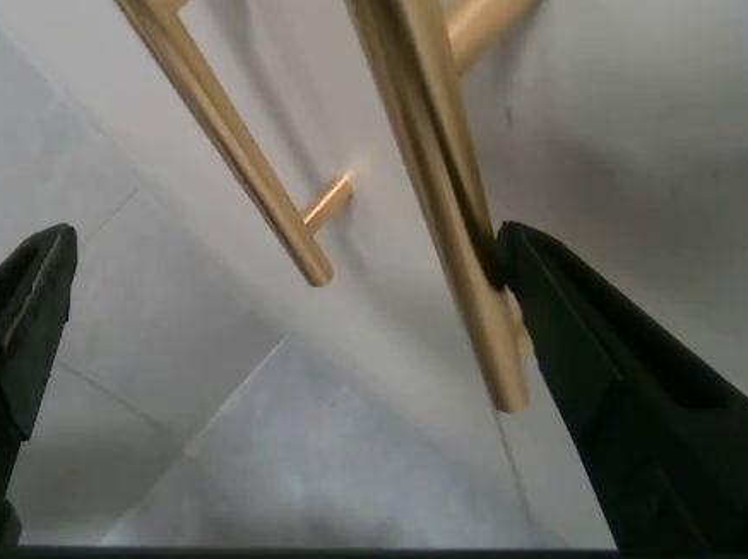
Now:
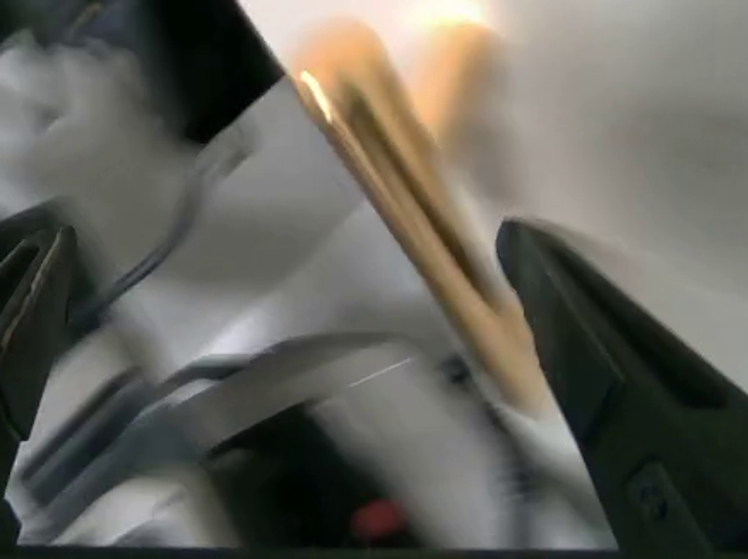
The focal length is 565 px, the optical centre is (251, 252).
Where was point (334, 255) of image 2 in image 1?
[207, 460]
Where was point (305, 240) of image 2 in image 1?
[171, 450]
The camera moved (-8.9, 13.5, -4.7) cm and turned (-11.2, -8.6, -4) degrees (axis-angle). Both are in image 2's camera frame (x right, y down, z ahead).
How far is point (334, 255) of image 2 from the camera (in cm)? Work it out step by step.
In image 1: (207, 460)
Lens distortion: small
Corrected for the turn = (207, 460) rotated by (11.2, 8.6, 4) degrees = (282, 341)
Disparity in y = 341 - 255 = 86 px
Pixels from centre = 341 - 252 = 89 px
Depth = (focal length * move down - pixels from centre * move ahead) / disparity = (565 * 13.5 - 89 * (-4.7)) / 86 = (7627.5 - (-418.3)) / 86 = 8045.8 / 86 = 93.6 cm
